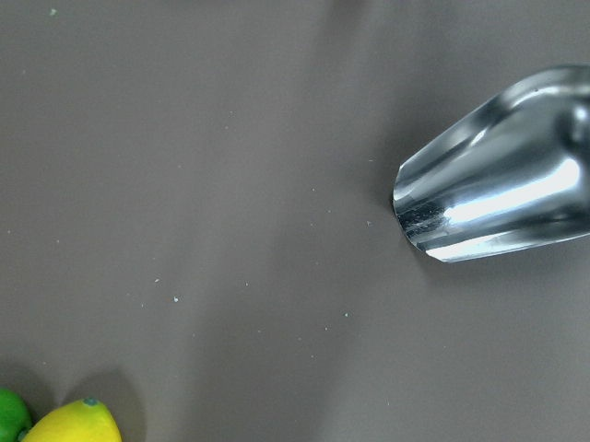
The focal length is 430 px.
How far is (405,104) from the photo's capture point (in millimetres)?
294

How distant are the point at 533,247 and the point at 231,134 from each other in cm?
21.7

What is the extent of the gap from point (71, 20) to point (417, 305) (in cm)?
33.7

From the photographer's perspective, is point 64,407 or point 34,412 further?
point 34,412

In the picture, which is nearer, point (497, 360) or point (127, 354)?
point (497, 360)

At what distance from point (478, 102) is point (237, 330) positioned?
8.89 inches

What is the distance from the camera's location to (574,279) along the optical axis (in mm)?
269

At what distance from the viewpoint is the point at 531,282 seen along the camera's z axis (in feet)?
0.89

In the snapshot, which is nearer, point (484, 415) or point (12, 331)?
point (484, 415)

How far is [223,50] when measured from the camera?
315 millimetres

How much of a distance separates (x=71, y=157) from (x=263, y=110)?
15.0cm

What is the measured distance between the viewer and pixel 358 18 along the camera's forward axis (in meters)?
0.30

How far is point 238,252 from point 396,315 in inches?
4.54

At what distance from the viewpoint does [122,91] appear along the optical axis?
322mm

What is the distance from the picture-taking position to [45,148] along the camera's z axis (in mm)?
325

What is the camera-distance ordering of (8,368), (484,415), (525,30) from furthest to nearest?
(8,368), (525,30), (484,415)

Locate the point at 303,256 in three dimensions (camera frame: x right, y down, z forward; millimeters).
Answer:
(5, 25, 292)

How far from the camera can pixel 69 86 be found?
12.90 inches

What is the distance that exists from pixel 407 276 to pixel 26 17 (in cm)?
35.7

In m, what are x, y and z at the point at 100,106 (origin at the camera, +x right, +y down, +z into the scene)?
(-0.148, -0.086, 0.323)

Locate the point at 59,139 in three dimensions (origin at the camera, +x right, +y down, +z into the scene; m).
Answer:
(-0.180, -0.061, 0.324)

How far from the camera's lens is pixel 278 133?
303 millimetres

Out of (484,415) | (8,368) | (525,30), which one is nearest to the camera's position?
(484,415)
